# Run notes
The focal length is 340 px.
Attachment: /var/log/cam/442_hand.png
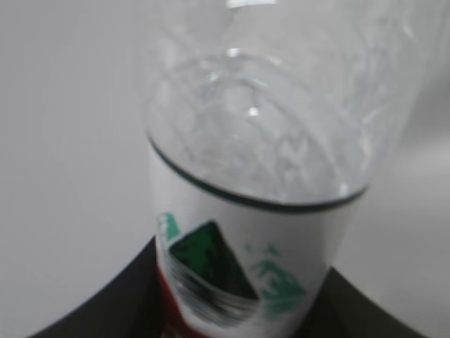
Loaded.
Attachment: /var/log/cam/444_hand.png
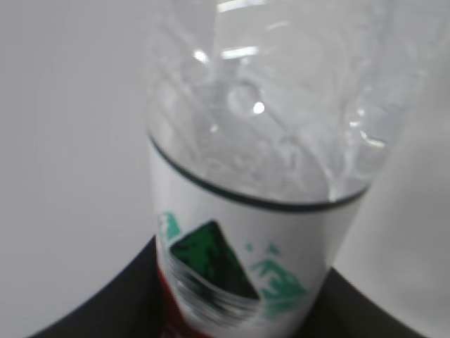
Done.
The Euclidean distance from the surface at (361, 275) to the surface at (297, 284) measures 250 mm.
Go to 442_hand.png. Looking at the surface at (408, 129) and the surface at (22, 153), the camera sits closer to the surface at (408, 129).
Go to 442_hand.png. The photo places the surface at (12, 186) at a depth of 279 mm.
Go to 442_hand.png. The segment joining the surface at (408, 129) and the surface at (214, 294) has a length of 209 mm.
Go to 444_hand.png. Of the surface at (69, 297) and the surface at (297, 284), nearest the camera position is the surface at (297, 284).
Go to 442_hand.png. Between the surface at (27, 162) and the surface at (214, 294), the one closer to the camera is the surface at (214, 294).
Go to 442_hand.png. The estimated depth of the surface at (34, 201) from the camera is 281 mm.
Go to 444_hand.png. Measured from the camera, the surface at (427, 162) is 241 mm away.
